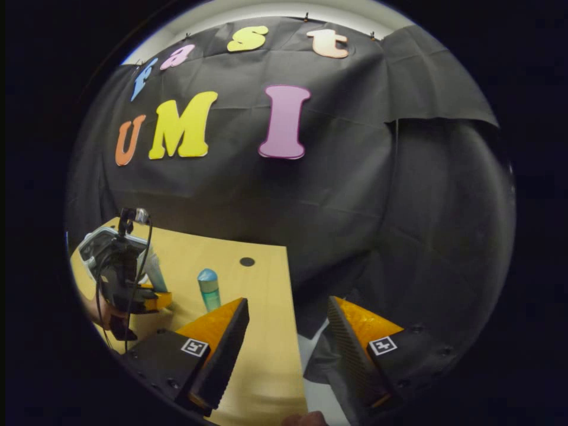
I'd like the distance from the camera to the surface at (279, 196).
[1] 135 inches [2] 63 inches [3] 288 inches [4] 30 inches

4

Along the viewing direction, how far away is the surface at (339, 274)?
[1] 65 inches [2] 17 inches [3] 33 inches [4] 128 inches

3

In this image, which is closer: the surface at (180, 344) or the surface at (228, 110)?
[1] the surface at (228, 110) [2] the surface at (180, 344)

2

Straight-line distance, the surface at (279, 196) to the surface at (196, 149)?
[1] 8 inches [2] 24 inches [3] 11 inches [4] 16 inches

4

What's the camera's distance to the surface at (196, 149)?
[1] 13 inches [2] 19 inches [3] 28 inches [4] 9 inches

3

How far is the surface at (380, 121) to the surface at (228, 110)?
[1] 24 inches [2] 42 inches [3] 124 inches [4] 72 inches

1

